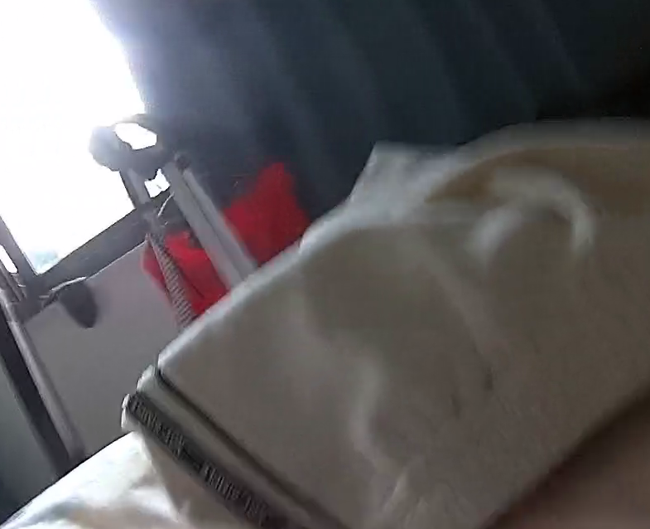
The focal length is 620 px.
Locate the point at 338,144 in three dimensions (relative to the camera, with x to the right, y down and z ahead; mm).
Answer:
(37, -312, 1597)

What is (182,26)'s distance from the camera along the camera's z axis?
60.13 inches

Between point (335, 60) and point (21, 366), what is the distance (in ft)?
3.529

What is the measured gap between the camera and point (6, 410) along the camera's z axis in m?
1.702

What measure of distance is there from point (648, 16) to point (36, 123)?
179.3 centimetres

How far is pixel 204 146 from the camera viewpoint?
5.150 ft

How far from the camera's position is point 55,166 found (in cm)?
168.9

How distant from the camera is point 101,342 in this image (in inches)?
67.06

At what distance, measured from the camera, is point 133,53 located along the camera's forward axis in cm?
152.4

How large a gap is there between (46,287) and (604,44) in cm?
180.1

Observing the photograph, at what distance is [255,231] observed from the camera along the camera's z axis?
1263mm

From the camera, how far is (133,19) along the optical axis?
1.512 meters

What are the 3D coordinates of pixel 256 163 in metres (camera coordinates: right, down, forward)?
(-0.171, -0.262, 1.585)

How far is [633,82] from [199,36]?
1224 mm

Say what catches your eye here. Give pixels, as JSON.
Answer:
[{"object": "cream garment", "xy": [424, 322]}]
